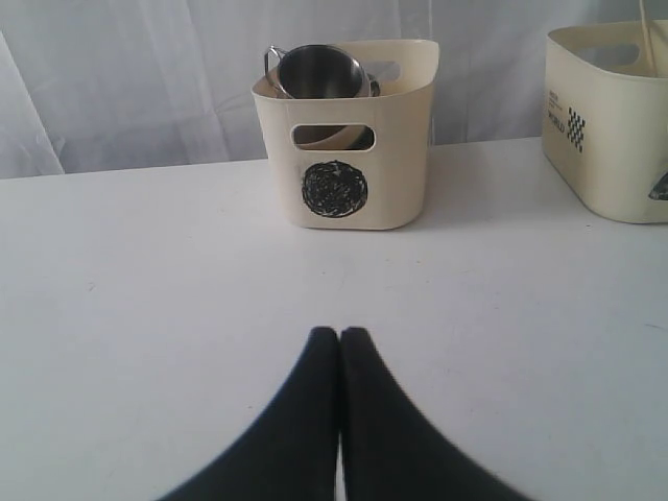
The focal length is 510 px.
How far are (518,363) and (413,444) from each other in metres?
0.31

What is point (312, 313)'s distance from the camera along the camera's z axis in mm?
422

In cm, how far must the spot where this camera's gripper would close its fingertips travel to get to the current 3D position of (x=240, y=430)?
23.5

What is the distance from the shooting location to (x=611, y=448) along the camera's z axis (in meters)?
0.29

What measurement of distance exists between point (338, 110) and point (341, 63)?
88mm

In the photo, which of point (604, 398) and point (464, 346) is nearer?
point (604, 398)

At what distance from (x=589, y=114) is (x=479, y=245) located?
6.44 inches

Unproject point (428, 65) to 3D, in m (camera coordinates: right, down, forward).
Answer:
(0.113, -0.190, 0.603)

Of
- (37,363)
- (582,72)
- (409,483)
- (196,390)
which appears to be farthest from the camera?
(582,72)

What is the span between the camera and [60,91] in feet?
2.48

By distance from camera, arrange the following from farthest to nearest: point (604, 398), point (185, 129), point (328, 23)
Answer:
1. point (185, 129)
2. point (328, 23)
3. point (604, 398)

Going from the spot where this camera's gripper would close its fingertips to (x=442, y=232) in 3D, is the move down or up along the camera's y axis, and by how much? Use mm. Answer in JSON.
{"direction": "up", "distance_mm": 27}

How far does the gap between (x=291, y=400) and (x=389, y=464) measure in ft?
0.07

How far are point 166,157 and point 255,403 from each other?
0.55 meters

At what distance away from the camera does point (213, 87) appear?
0.75 m

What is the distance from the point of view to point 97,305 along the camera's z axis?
0.46 meters

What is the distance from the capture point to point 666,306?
394 millimetres

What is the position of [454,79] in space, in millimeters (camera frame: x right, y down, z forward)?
(175, -212, 739)

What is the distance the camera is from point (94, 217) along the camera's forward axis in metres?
0.62

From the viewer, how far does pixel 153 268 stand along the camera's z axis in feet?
1.66

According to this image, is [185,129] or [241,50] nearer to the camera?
[241,50]

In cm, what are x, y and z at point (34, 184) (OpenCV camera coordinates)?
(-41.7, -6.1, 72.8)

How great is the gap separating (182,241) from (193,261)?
47mm

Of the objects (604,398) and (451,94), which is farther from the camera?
(451,94)

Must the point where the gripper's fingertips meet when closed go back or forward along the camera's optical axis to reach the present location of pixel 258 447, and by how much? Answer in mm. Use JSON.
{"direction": "back", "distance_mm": 49}

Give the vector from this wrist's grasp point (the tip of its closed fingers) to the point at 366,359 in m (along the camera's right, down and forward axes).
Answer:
(0.005, -0.006, -0.021)

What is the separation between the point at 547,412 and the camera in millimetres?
318
